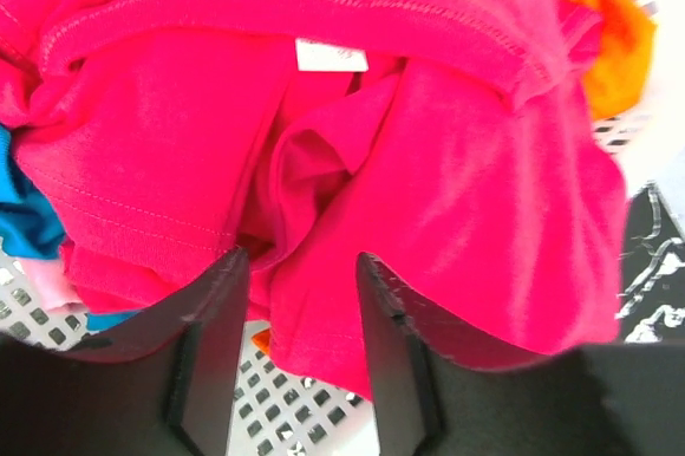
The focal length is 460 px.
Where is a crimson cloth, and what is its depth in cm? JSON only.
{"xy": [424, 156], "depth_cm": 15.8}
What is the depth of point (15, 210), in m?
0.173
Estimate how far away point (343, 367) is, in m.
0.180
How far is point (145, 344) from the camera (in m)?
0.075
